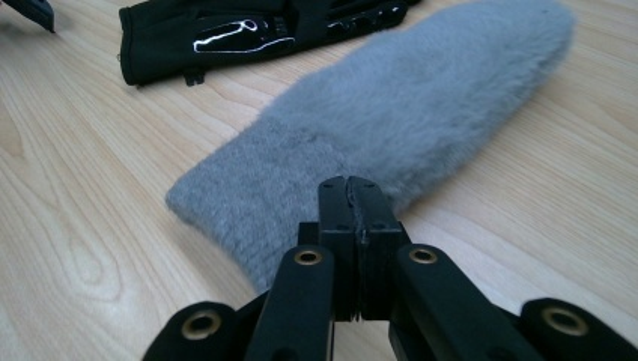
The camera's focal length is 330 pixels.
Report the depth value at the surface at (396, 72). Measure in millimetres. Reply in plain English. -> Seen from the camera, the surface at (396, 72) lies at a depth of 175 millimeters.
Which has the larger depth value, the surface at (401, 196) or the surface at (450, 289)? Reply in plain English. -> In terms of distance to the camera, between the surface at (401, 196) and the surface at (450, 289) the larger belongs to the surface at (401, 196).
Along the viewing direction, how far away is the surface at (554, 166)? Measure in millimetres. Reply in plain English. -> The depth of the surface at (554, 166) is 163 millimeters.
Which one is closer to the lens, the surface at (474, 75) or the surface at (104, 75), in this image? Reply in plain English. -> Comparing the surface at (474, 75) with the surface at (104, 75), the nearer to the camera is the surface at (474, 75).
